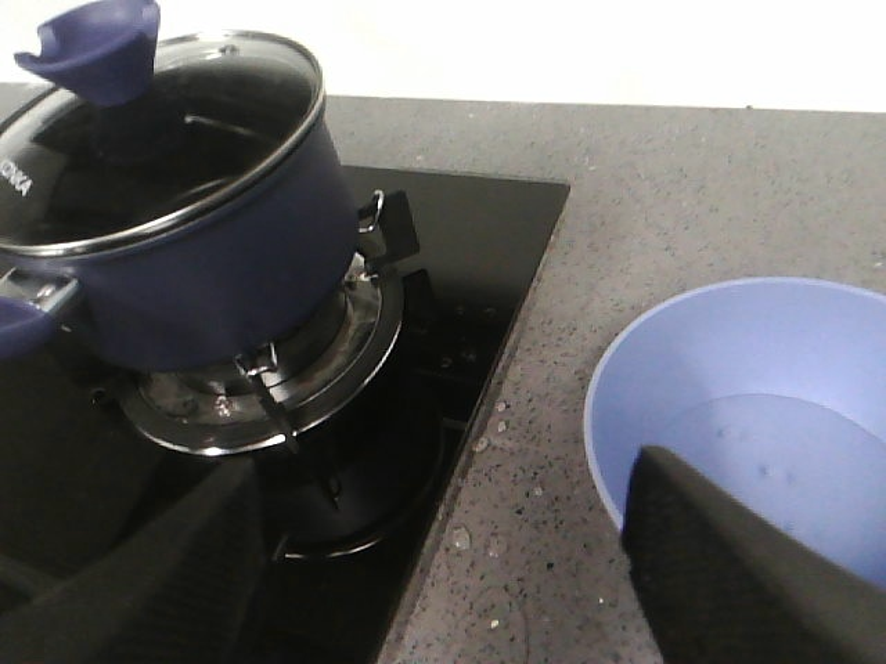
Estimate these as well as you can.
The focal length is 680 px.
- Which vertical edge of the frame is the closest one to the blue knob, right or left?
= left
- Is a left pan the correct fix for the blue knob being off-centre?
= yes
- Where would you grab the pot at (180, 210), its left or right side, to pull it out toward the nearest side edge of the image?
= left
